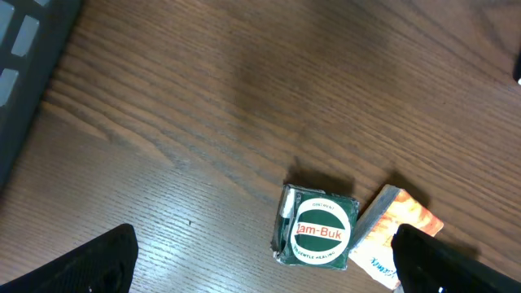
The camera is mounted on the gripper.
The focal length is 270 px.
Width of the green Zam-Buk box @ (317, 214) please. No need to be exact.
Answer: About 6 cm.
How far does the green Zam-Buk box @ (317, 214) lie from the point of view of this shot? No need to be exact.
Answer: About 21 cm.
